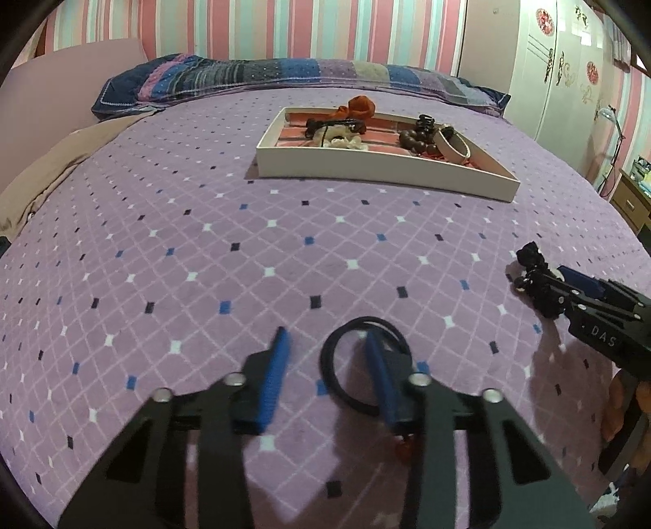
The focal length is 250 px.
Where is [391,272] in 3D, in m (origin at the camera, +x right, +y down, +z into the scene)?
(0.044, 0.004, 0.162)

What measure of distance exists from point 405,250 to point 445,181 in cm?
13.5

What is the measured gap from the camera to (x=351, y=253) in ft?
0.57

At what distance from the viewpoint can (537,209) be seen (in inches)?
10.54

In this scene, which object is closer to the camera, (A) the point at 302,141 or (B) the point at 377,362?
(B) the point at 377,362

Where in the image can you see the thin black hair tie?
(338, 391)

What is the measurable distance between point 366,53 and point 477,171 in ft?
5.45

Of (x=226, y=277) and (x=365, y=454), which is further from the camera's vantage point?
(x=226, y=277)

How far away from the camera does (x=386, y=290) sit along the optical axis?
0.15 m

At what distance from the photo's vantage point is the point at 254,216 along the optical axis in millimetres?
197

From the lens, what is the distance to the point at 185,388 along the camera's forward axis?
0.330 feet

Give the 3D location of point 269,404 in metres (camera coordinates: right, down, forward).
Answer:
(-0.019, 0.045, 0.072)

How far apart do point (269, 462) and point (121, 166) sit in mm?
474

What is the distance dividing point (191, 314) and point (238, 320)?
3.0 cm

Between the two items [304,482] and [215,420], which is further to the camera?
[304,482]

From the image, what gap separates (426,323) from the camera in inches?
5.37

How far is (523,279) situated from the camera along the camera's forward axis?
0.15m

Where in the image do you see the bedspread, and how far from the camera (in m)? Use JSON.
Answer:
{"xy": [204, 252], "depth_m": 0.166}

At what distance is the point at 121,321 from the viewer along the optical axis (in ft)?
0.39
